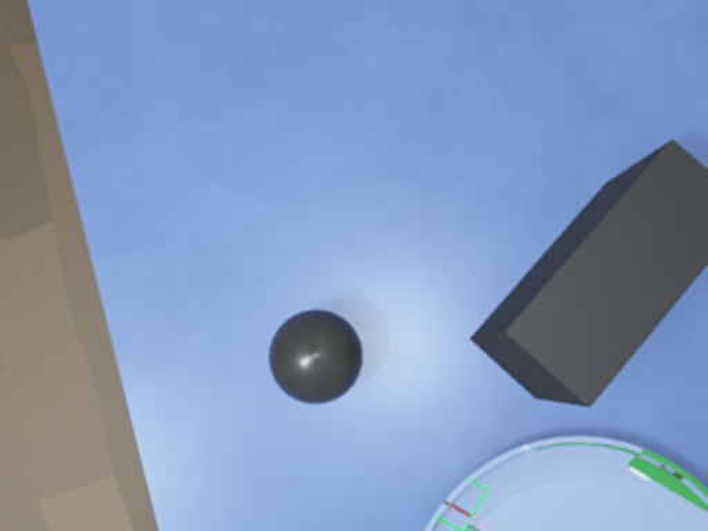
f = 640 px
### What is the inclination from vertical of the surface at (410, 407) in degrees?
90 degrees

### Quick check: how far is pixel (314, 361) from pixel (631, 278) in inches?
5.3 inches

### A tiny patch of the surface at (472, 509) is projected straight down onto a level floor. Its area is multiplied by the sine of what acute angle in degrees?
70 degrees

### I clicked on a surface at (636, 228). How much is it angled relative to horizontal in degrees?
0 degrees

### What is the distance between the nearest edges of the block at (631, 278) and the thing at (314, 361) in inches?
2.1 inches

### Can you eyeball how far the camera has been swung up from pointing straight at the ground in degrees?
9 degrees

